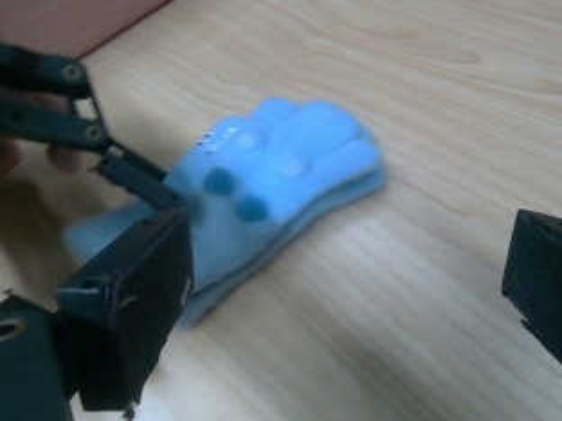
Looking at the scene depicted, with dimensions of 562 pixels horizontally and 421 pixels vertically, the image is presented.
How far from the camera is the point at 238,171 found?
184mm

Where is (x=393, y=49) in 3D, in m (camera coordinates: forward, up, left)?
(0.234, 0.098, -0.069)

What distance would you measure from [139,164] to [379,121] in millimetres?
122

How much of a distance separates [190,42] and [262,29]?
5.2cm

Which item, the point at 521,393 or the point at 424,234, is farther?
the point at 424,234

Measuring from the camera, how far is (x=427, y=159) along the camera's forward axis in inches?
7.34

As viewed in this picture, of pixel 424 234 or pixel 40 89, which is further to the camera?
pixel 424 234

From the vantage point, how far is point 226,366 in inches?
6.12

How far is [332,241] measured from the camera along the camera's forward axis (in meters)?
0.17

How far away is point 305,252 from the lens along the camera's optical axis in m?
0.17

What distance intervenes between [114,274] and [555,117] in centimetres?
20.9

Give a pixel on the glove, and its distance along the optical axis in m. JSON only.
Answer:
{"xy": [280, 173], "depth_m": 0.181}

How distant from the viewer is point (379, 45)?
0.781 feet

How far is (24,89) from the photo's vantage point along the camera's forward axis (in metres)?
0.15

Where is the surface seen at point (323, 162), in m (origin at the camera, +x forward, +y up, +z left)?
(0.181, 0.022, -0.020)

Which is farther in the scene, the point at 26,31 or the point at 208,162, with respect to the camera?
the point at 26,31

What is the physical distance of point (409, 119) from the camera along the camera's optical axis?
0.20 meters

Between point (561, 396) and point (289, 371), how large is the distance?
0.10 m
